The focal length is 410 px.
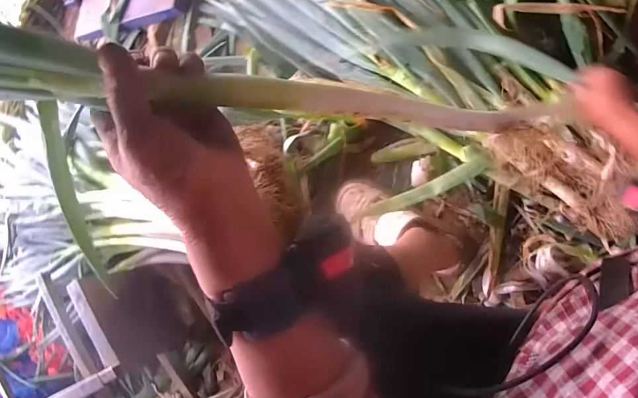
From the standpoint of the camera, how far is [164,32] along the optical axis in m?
0.85

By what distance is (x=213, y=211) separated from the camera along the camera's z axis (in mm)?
206

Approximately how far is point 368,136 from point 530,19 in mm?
339

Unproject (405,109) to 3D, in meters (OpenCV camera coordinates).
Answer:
(0.064, -0.066, 0.293)

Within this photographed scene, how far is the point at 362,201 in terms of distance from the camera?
0.67 meters

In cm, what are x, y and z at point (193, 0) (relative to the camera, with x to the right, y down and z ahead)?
(-29.4, -42.7, 80.2)

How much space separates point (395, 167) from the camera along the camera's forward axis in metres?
0.70

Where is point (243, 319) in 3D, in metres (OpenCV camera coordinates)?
(-0.044, 0.069, 0.222)

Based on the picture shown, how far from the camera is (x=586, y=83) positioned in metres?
0.39

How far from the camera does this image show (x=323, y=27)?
65.5cm

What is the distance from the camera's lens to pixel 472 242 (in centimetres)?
65.9

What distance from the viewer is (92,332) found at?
1.997 ft

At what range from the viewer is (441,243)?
60.1 centimetres
